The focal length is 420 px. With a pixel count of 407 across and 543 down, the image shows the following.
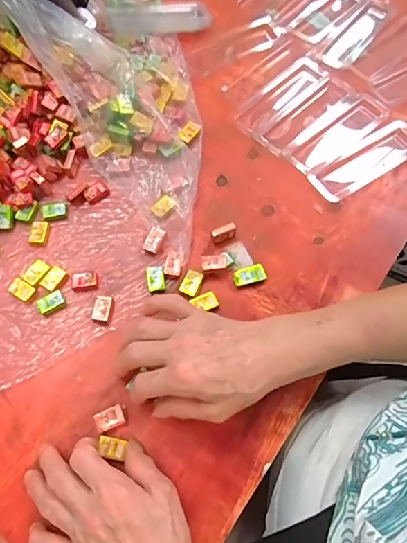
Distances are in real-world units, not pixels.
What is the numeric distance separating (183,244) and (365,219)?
0.20 metres

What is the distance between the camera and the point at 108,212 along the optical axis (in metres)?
0.46

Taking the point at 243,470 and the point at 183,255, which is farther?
the point at 183,255

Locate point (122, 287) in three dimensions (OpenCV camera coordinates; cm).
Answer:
(-8.3, 1.7, 42.7)

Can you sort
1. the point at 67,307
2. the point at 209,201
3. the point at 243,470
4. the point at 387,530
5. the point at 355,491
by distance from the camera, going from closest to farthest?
the point at 387,530, the point at 355,491, the point at 243,470, the point at 67,307, the point at 209,201

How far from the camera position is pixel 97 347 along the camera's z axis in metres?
0.40

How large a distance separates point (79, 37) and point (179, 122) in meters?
0.14

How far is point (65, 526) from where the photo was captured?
310 millimetres

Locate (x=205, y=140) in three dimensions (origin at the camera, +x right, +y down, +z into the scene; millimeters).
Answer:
(3, -152, 496)

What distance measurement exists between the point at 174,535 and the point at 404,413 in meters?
0.20

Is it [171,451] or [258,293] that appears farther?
[258,293]

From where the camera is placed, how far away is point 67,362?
1.291 ft

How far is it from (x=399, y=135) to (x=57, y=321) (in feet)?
1.42

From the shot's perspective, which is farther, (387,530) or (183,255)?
(183,255)

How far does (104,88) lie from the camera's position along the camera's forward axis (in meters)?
0.50

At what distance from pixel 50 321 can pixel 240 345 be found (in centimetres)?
19.7

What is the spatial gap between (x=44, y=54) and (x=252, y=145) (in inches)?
9.77

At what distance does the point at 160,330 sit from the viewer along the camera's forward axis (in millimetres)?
343

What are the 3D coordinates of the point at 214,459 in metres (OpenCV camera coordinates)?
(0.009, 0.164, 0.366)

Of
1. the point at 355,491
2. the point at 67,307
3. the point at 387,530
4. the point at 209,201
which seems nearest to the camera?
the point at 387,530

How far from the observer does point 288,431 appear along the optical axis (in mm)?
374

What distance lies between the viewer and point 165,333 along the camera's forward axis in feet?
1.12

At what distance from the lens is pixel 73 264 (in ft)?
1.44
